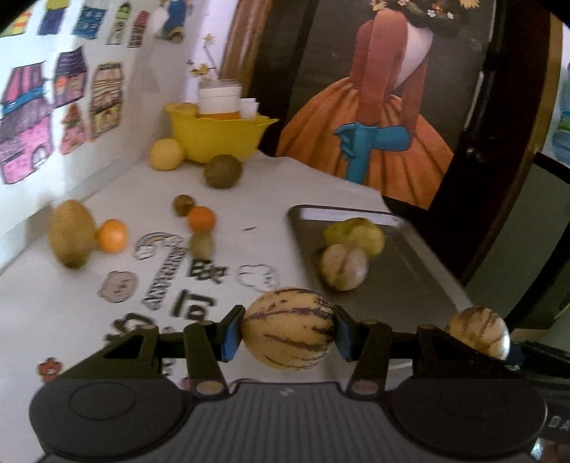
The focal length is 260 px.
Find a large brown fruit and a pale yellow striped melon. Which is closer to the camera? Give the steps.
Large brown fruit: pixel (223, 170), depth ≈ 37.6 cm
Pale yellow striped melon: pixel (287, 327), depth ≈ 11.9 cm
Comparison: 11.9 < 37.6
Closer to the camera: pale yellow striped melon
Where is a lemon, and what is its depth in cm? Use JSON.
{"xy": [166, 153], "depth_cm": 38.4}
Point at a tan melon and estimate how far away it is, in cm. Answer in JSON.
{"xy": [71, 235], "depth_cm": 17.1}
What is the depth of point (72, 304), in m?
0.158
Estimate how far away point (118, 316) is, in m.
0.169
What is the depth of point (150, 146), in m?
0.423
